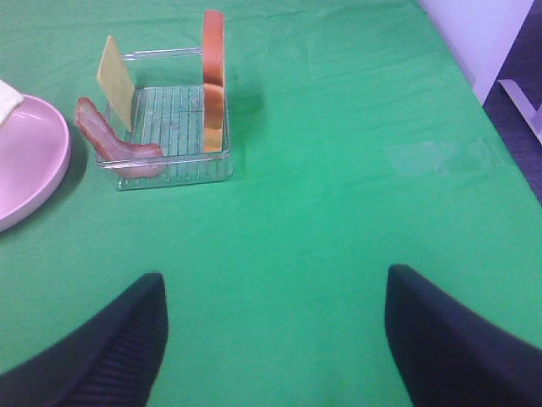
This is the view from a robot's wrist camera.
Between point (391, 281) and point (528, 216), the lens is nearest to point (391, 281).
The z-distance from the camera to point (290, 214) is 43.0 cm.
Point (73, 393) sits 6.5 cm from the camera.
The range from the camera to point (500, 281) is 38.1 cm.
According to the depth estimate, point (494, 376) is 6.8 cm from the camera.
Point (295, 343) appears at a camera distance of 34.9 cm.
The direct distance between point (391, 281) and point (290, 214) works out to 31.6 cm.
